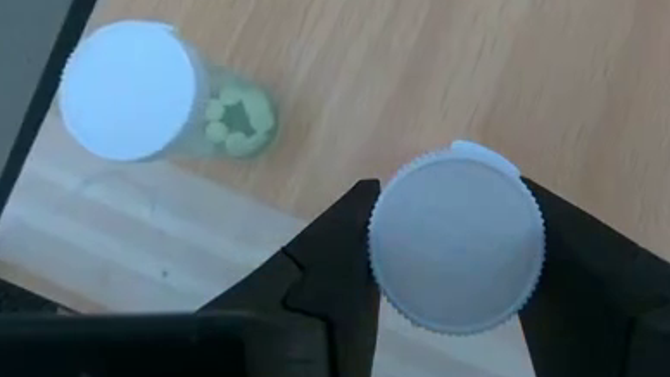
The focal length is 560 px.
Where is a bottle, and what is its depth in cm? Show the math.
Location: (154, 104)
Edges: (168, 25), (168, 156)
Apparent span = 156 - 25 = 131 px
Real span: about 2.4 cm
Depth = focal length * real span / apparent span = 560 * 2.4 / 131 = 10.3 cm
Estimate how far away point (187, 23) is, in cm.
16.5
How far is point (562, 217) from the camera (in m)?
0.087
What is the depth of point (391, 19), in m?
0.160
